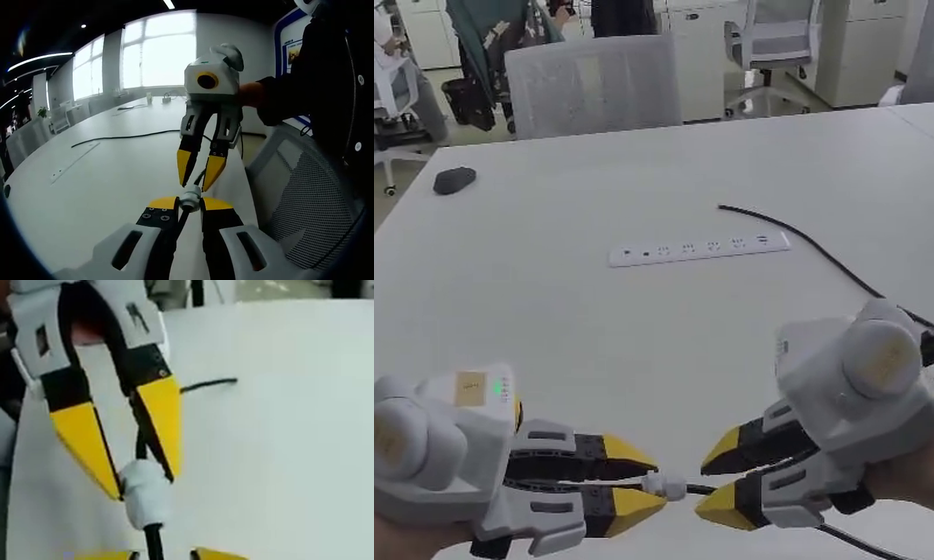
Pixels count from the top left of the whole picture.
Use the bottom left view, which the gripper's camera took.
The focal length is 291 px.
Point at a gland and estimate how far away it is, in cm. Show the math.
Position in the image: (143, 490)
Opposite edges: (122, 499), (170, 487)
Apparent size = √((170 - 122)² + (499 - 487)²) = 49 px
True size ≈ 2.3 cm
Depth = focal length · true size / apparent size = 291 · 2.3 / 49 = 13.7 cm
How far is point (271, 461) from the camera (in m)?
0.266
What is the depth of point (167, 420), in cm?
14.7
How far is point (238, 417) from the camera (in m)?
0.321
